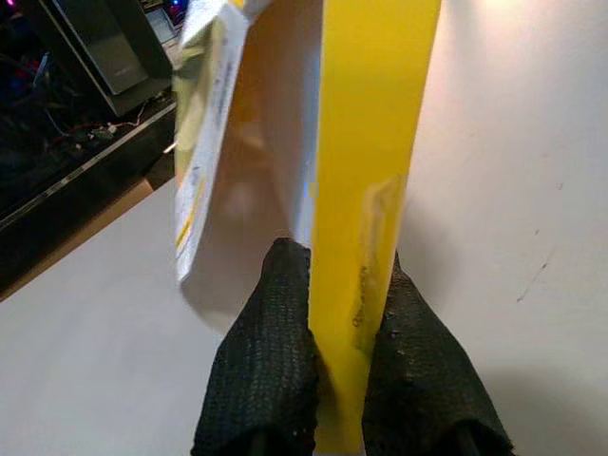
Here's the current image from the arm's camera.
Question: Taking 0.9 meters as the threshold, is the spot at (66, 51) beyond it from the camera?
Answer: no

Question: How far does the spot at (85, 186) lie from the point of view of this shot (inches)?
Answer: 24.4 inches

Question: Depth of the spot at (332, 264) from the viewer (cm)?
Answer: 6.1 centimeters

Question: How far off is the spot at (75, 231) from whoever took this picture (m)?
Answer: 0.609 meters

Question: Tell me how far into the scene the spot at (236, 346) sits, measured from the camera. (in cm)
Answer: 6.1 centimeters

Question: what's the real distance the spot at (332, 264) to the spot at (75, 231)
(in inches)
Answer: 26.0 inches

